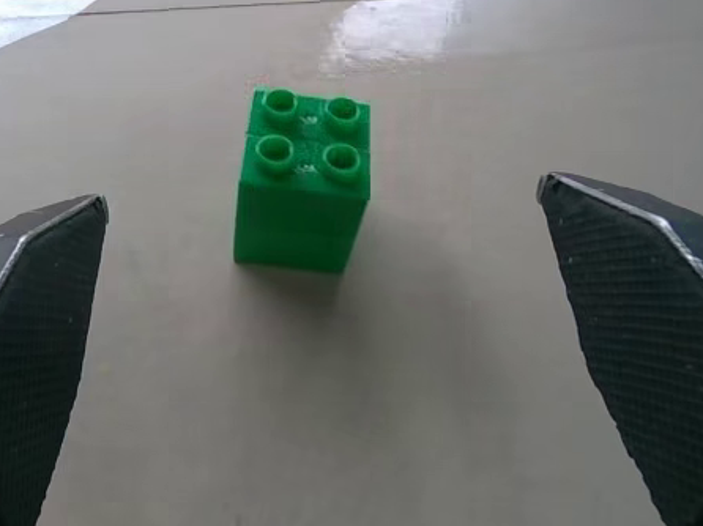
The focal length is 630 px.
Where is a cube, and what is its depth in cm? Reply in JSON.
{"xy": [301, 189], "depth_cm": 13.9}
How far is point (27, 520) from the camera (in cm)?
6.8
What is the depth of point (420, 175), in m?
0.188
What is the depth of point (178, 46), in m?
0.219
